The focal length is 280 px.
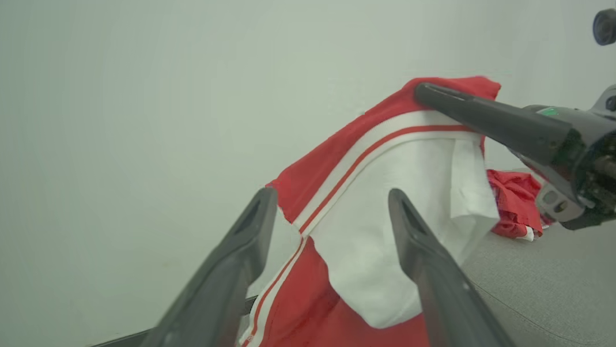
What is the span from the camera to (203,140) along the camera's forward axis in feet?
1.74

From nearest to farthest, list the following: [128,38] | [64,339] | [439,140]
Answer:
[439,140]
[128,38]
[64,339]

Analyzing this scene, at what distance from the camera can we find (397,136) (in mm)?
169

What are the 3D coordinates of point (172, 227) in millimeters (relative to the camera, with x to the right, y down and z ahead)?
(-260, 105, 553)

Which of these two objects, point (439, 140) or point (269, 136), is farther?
point (269, 136)

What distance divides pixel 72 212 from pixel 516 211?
776mm

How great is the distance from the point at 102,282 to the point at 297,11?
0.61m

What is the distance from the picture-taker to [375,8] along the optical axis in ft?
1.95

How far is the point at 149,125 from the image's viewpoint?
47.8cm

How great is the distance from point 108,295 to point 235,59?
0.50 meters

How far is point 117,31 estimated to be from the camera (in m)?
0.42

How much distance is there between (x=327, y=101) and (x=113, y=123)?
39.2 cm

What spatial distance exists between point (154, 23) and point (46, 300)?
0.49 metres

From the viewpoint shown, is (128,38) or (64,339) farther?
(64,339)

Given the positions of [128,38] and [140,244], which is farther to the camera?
[140,244]

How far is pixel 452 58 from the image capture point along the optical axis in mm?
736

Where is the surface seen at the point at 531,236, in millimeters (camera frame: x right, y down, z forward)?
(433, 121, 503)

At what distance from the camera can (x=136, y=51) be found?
17.14 inches

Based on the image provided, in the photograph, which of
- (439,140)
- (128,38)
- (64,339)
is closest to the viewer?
(439,140)

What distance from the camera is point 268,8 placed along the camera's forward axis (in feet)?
1.65

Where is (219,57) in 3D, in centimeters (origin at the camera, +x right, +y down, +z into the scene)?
(-14.8, -19.4, 49.4)

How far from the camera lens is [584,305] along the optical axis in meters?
0.38

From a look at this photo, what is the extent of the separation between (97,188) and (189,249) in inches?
7.89
